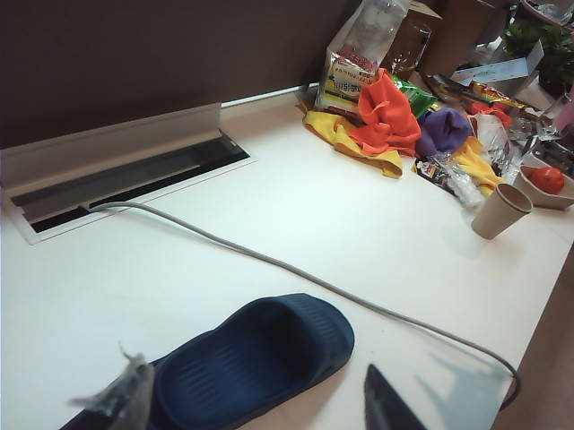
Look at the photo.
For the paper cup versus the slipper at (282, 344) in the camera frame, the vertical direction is up.
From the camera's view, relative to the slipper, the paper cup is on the right.
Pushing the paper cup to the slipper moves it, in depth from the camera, closer
